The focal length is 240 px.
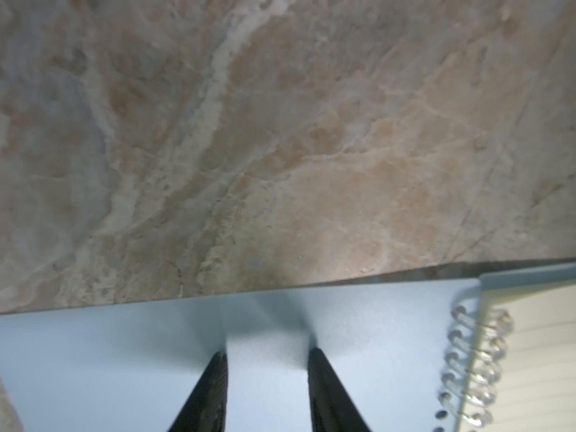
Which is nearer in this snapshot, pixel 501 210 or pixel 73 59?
pixel 73 59

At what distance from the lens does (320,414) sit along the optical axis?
73 millimetres

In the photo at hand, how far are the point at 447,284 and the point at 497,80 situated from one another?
0.06 m

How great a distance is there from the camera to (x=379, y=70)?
0.07 meters

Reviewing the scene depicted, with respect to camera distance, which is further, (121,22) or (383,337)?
(383,337)

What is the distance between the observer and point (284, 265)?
8.5cm

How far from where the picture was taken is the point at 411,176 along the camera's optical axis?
0.08 meters

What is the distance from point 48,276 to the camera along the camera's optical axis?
78mm

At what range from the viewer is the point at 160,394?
9.4 cm

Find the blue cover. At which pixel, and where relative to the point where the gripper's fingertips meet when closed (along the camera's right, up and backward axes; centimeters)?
(113,355), offset (-6.0, 0.1, 0.6)

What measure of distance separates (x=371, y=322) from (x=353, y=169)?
0.06 metres

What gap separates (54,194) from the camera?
7.2 centimetres

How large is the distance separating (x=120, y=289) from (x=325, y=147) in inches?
3.31

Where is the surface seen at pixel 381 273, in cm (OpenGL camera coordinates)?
(3.3, -1.9, -8.9)

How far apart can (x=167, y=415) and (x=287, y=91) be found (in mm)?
127

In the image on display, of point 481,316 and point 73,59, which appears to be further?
point 481,316

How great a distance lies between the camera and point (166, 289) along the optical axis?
0.08m

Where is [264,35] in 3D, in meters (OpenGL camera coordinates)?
(-0.007, 0.047, -0.067)
